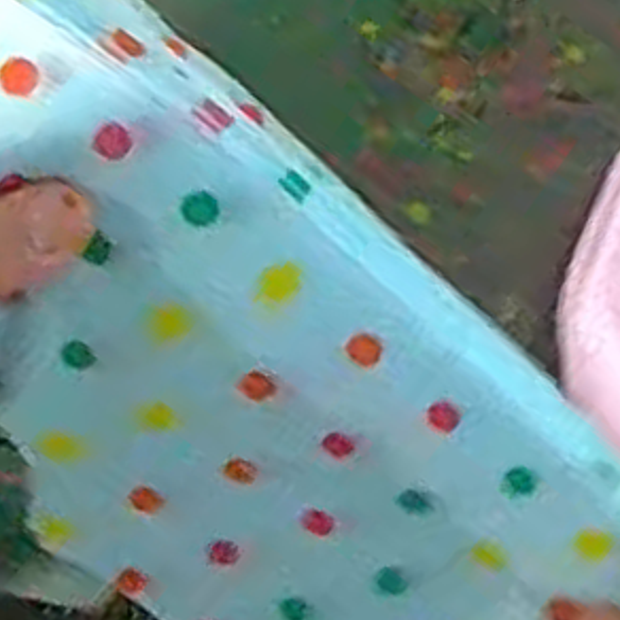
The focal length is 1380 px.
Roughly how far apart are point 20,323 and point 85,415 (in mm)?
32

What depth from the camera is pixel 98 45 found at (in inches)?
13.95

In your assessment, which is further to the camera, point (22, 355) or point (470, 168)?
point (470, 168)

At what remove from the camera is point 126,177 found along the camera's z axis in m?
0.357

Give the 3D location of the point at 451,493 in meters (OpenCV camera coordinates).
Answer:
(0.039, 0.051, 0.383)

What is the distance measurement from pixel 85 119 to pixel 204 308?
58mm

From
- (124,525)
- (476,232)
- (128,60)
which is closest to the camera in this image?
(128,60)

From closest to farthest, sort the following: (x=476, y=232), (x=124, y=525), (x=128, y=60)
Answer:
(x=128, y=60)
(x=124, y=525)
(x=476, y=232)

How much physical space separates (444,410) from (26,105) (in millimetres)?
132

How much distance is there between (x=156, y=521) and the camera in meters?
0.409

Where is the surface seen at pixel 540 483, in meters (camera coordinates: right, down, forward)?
(0.062, 0.047, 0.369)

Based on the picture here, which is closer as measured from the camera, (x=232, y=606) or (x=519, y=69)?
(x=232, y=606)

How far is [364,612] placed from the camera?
0.407m

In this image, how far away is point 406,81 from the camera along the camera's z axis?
0.638 meters

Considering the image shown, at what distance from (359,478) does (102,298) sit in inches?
3.43

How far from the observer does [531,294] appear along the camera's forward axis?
604 mm

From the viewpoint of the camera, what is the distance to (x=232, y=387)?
377 millimetres

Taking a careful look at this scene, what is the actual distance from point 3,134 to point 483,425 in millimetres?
145

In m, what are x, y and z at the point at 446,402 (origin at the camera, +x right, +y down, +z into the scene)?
(0.037, 0.025, 0.368)

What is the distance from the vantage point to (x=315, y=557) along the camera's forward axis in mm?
403

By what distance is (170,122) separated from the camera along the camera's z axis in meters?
0.355

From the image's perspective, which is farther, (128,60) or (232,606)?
(232,606)

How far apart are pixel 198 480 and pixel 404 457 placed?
61mm
